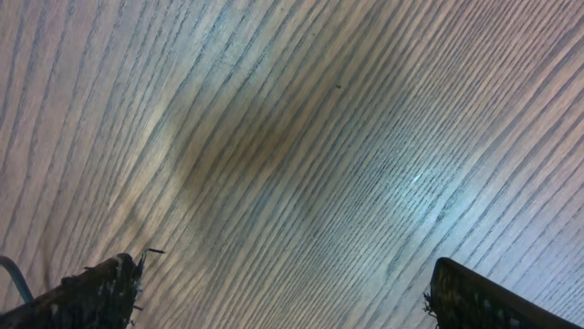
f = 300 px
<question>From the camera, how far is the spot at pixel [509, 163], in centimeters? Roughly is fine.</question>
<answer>17 centimeters</answer>
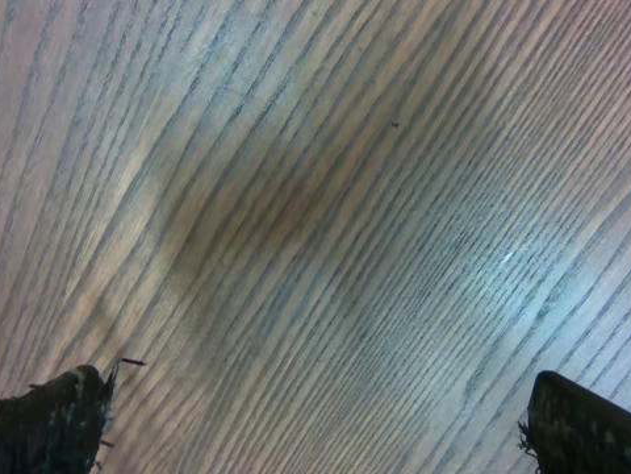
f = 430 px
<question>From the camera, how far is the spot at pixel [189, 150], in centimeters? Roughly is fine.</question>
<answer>16 centimeters</answer>
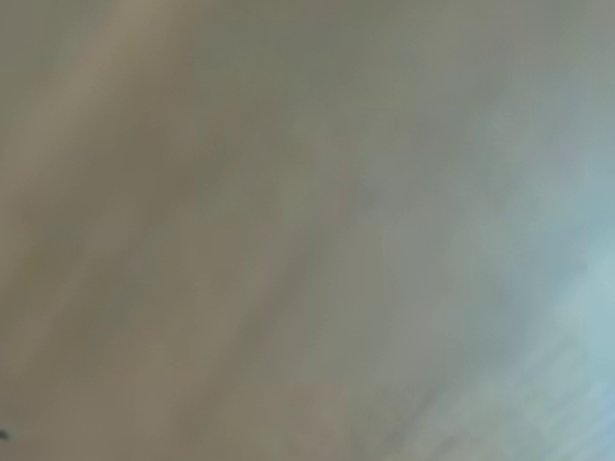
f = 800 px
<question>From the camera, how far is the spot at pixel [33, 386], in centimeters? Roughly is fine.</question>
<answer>53 centimeters</answer>
